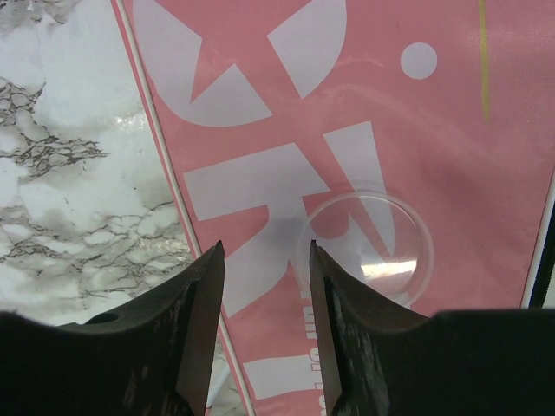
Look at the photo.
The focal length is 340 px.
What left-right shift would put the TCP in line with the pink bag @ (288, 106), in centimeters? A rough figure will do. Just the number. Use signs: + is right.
1
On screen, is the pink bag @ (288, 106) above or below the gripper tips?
above
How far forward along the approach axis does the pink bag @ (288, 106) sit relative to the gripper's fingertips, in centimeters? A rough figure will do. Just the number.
6
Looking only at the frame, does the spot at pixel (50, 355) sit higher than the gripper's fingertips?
no
